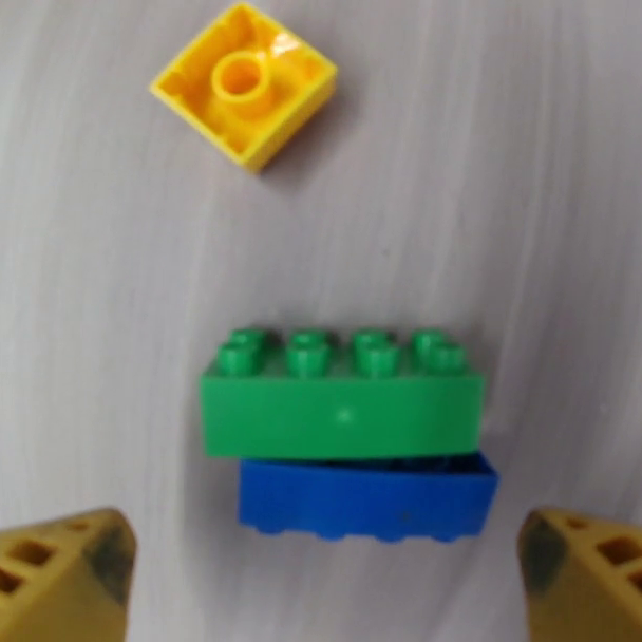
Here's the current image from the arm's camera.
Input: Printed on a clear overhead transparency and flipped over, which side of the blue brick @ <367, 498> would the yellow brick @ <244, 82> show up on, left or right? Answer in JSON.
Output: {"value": "right"}
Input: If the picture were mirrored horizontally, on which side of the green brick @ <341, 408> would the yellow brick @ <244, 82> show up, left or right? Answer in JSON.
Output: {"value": "right"}
